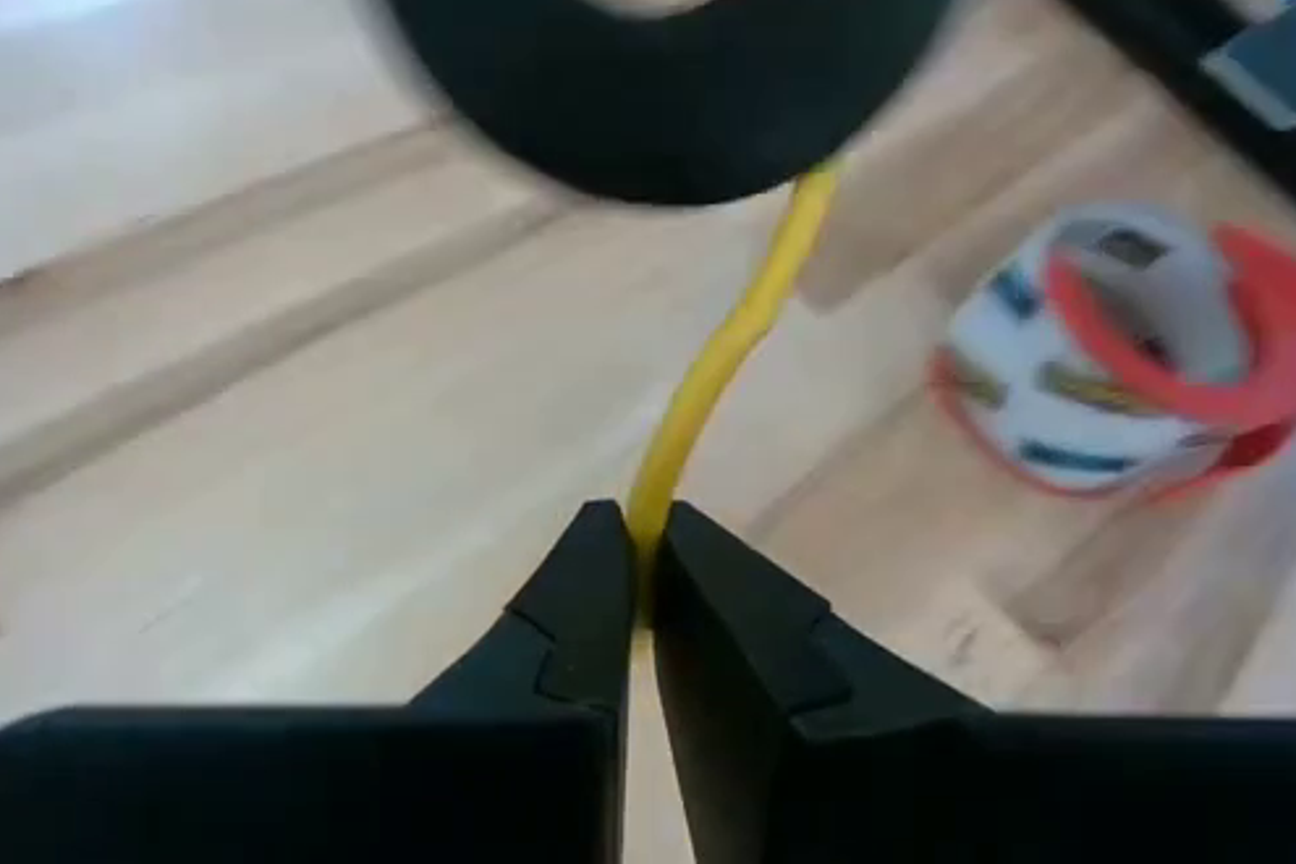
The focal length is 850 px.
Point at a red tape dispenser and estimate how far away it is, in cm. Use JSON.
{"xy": [1140, 362], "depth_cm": 23.8}
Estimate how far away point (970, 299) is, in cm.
29.0
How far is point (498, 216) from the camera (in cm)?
27.7
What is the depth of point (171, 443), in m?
0.22
